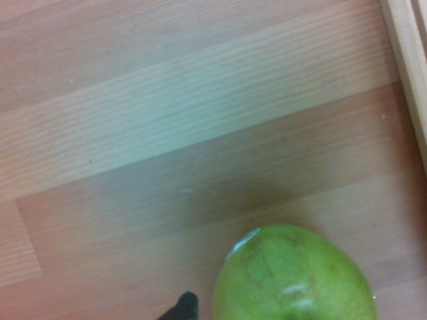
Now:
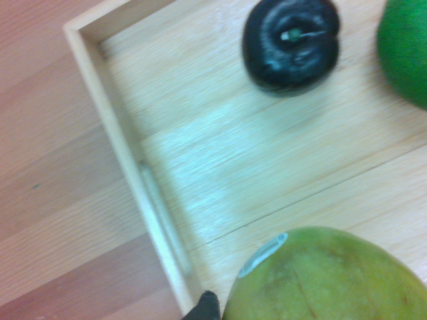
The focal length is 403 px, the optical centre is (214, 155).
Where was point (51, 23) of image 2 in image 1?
out of view
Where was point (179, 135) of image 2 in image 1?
out of view
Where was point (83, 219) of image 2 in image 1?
[304, 33]
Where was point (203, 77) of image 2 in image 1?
out of view
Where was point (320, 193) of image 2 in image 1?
out of view
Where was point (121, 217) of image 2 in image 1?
[365, 41]
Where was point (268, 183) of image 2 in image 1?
out of view
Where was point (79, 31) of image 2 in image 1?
out of view
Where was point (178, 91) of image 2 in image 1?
out of view
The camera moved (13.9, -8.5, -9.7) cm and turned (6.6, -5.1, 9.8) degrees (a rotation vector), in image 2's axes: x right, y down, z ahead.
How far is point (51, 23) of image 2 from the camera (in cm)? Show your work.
Match in image 1: out of view, so can't triangulate
Depth ≈ 28.7 cm
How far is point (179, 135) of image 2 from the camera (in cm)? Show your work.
Match in image 1: out of view, so can't triangulate
Depth ≈ 27.4 cm
